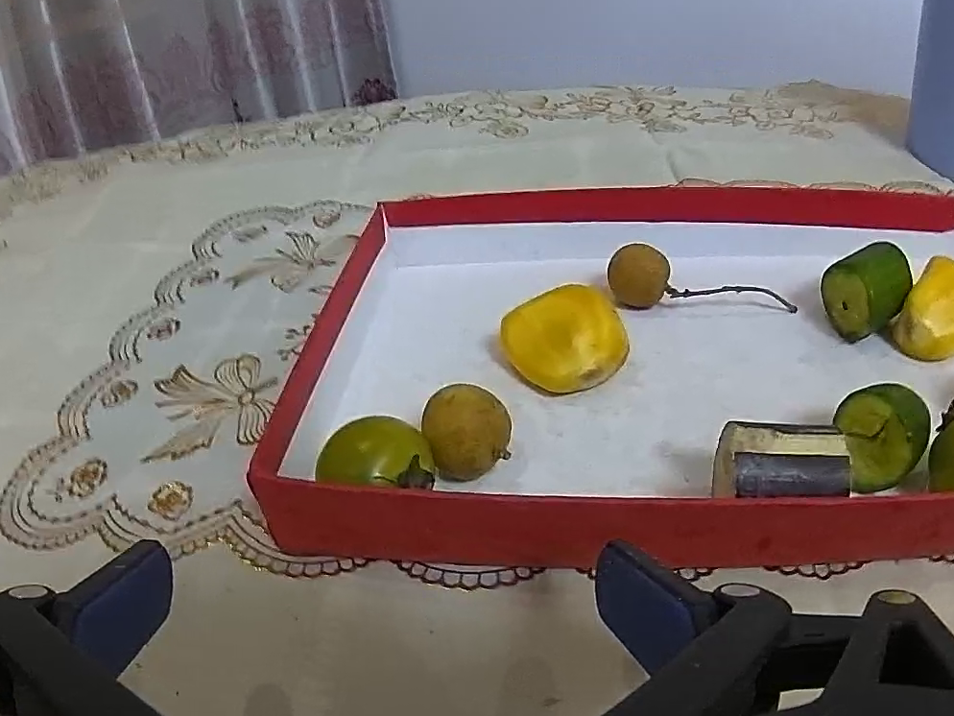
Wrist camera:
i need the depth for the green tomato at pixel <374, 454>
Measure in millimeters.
202
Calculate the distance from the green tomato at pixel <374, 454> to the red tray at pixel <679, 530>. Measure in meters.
0.086
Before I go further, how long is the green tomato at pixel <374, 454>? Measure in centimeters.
3.3
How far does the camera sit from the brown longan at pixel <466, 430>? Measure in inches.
8.3
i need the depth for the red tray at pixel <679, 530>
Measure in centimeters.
17.1
